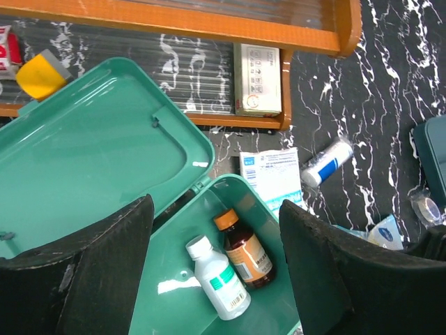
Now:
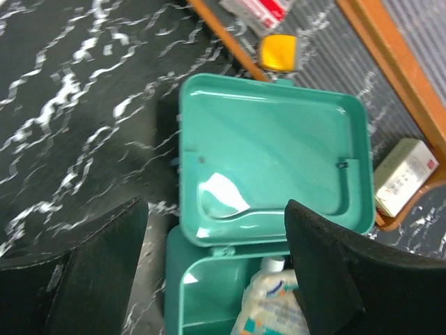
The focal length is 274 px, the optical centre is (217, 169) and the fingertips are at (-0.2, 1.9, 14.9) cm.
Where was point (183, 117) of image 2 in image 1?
out of view
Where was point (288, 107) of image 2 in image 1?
[72, 115]
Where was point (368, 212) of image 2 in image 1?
[205, 143]
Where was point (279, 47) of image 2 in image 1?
[33, 73]
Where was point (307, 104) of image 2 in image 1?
[88, 97]
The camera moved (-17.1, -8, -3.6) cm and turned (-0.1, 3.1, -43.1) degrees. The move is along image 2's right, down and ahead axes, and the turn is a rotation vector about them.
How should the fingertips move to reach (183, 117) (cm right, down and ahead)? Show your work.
Same point in image 1: out of view, so can't triangulate
Estimated depth ~ 26.4 cm
Right of the camera = (x - centre x) * depth / focal length = (183 - 217) * 26.4 / 274 = -3.3 cm
Down from the camera = (y - centre y) * depth / focal length = (117 - 169) * 26.4 / 274 = -5.0 cm
Offset = (right, down, depth) - fingertips = (-3.3, -5.0, 26.4) - (-0.2, 1.9, 14.9) = (-3.1, -6.9, 11.5) cm
If I closed now, would that point be between the fingertips? no
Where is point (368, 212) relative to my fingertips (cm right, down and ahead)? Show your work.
Same point in image 1: (205, 143)
Lens distortion: small
Without the rotation = (205, 143) rotated by (0.1, -3.1, 43.1) degrees = (213, 136)
Disparity in x = 213 - 368 = -155 px
Pixels from centre = 213 - 217 = -4 px
Depth = (focal length * move right - pixels from centre * move ahead) / disparity = (274 * (-17.1) - (-4) * (-3.6)) / (-155) = (-4685.4 - 14.4) / (-155) = -4699.8 / (-155) = 30.3 cm
Right of the camera = (x - centre x) * depth / focal length = (368 - 217) * 30.3 / 274 = 16.7 cm
Down from the camera = (y - centre y) * depth / focal length = (212 - 169) * 30.3 / 274 = 4.8 cm
Offset = (right, down, depth) - fingertips = (16.7, 4.8, 30.3) - (-0.2, 1.9, 14.9) = (16.9, 2.9, 15.4) cm
If I closed now, would that point be between the fingertips? no
